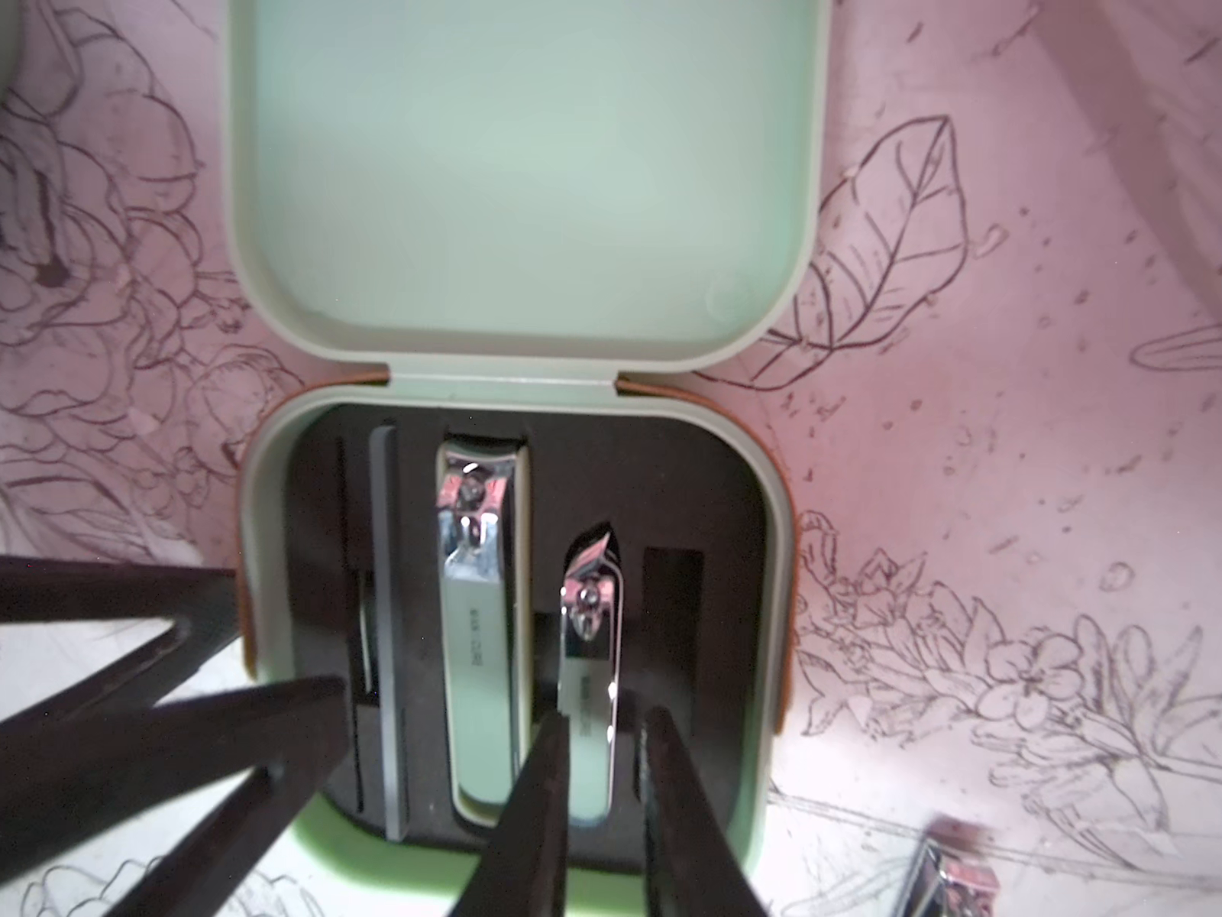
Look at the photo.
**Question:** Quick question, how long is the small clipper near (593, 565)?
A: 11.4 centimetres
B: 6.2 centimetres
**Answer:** B

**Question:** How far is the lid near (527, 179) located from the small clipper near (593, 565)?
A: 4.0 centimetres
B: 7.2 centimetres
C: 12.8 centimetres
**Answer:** B

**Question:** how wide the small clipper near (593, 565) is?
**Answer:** 1.2 centimetres

